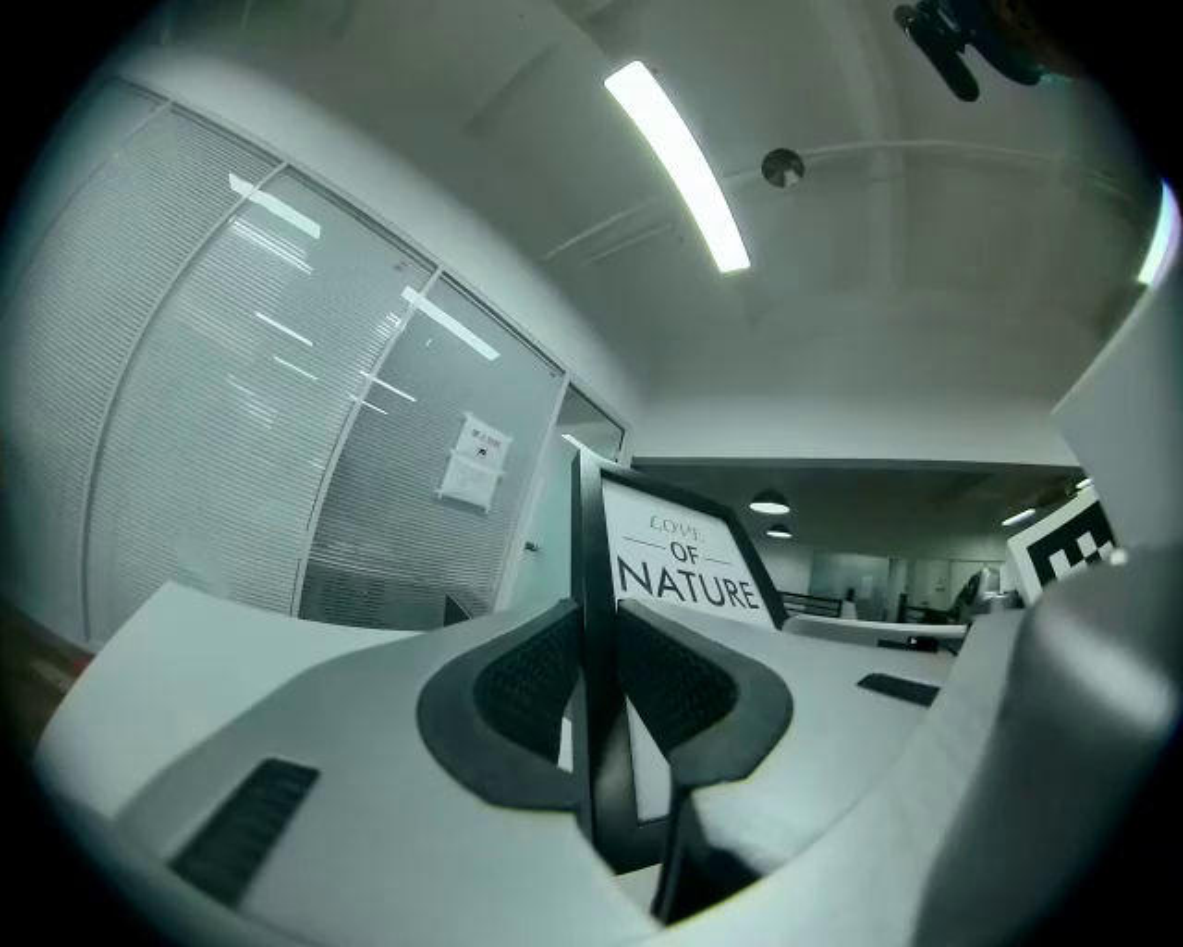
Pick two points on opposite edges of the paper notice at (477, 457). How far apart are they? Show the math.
True size ≈ 43.0 cm
Edges: (464, 502), (488, 426)
Size in the image = sqrt((488 - 464)^2 + (502 - 426)^2) = 80 px
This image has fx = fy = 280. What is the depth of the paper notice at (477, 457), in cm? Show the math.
Distance from the camera = focal length * true size / size in the image = 280 * 43.0 / 80 = 150.5 cm
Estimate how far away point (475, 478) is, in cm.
143.9
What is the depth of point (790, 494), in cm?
419.6
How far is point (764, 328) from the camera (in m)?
2.17
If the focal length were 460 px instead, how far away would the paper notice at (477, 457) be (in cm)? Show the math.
Distance from the camera = focal length * true size / size in the image = 460 * 43.0 / 80 = 247.2 cm
